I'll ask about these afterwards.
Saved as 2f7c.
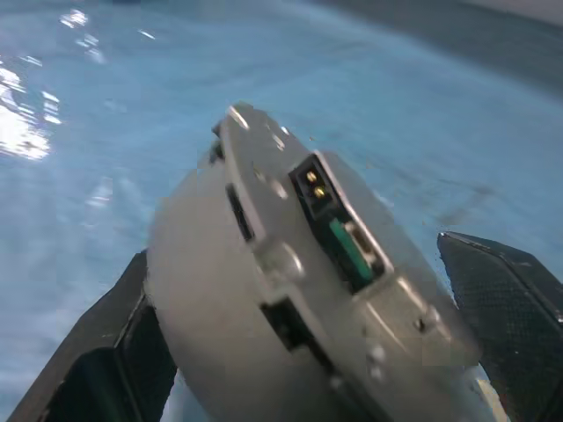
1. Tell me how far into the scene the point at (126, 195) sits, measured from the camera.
17.4 cm
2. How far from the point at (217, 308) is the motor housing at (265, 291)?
1.0 cm
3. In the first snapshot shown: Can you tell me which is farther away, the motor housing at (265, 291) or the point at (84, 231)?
the point at (84, 231)
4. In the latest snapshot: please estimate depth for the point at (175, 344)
6.8 cm
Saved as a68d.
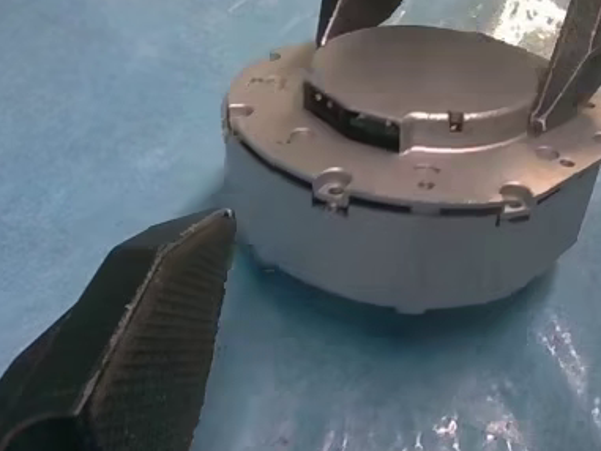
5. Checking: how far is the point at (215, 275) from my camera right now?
9.9 cm
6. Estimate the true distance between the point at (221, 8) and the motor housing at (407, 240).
15.9 cm
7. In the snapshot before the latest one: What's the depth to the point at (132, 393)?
6.5 cm
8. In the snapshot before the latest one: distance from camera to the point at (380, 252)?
6.7 cm
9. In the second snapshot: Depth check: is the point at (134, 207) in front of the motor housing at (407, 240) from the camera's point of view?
no
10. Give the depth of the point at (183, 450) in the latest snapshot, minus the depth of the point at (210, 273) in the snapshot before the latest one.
2.2 cm
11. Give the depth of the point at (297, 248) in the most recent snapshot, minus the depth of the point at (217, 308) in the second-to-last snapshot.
7.2 cm
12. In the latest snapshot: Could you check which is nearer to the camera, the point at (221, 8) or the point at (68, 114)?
the point at (68, 114)
